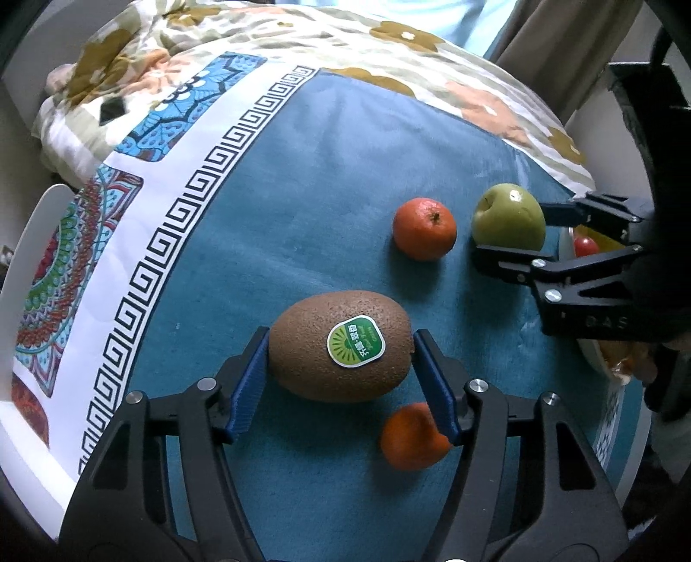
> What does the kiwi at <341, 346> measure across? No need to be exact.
2 inches
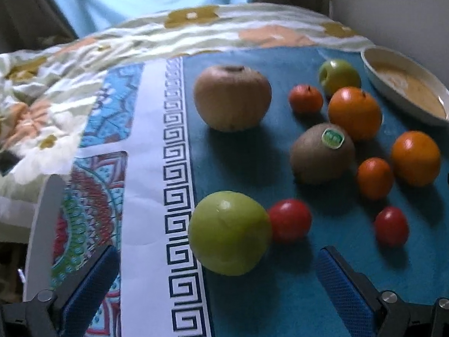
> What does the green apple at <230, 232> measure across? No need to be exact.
2 inches
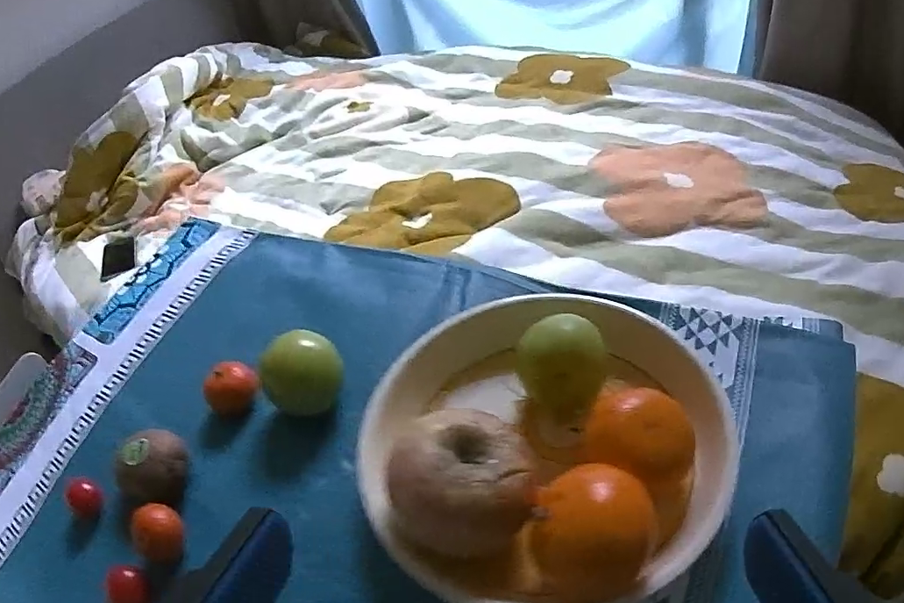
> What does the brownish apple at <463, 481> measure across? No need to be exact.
3 inches
